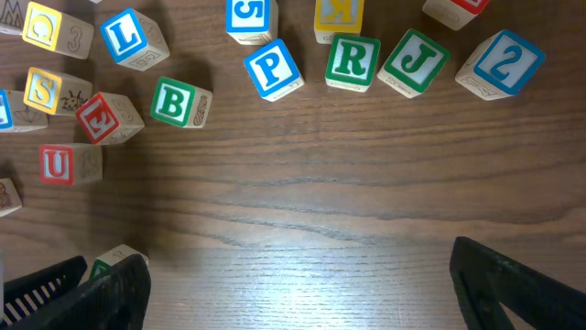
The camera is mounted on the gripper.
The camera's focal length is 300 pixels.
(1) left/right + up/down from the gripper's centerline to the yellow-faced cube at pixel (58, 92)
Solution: 179 mm to the left, 27 mm up
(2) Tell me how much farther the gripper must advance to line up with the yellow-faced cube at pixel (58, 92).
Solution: 154 mm
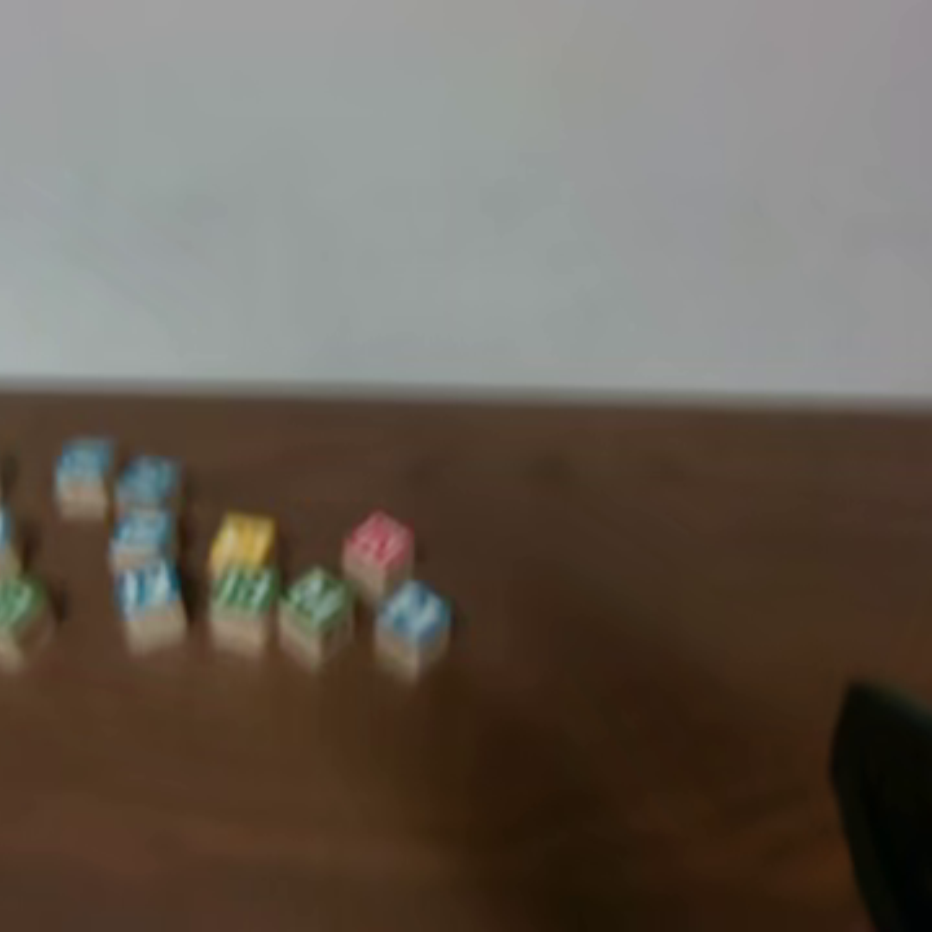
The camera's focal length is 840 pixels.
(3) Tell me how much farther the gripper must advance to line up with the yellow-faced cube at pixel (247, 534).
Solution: 344 mm
